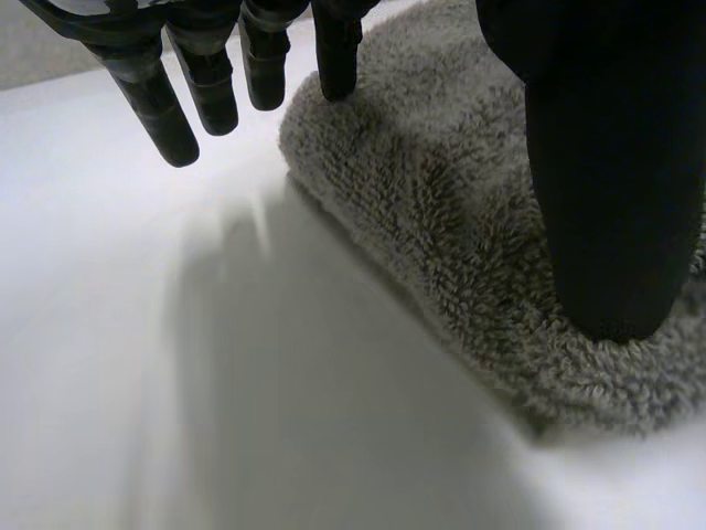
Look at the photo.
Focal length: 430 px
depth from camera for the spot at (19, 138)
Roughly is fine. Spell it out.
thirty-nine centimetres
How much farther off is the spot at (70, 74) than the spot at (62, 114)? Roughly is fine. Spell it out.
sixteen centimetres
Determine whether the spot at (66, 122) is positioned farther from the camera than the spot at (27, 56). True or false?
false
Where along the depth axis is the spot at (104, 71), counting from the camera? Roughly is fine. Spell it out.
fifty-seven centimetres
